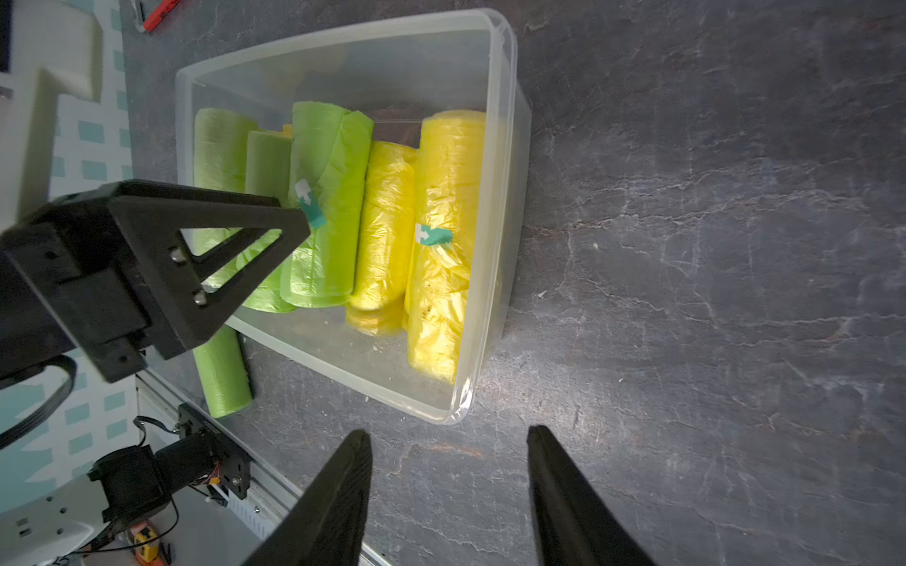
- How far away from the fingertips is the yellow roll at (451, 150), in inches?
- 4.9 inches
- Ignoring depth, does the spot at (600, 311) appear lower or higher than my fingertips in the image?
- higher
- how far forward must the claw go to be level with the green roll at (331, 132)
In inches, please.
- 6.2 inches
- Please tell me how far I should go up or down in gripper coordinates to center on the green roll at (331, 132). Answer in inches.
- 2.9 inches up
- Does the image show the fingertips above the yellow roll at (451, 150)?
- no
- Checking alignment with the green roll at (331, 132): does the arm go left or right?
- left
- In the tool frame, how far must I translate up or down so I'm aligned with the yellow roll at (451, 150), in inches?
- 2.7 inches up
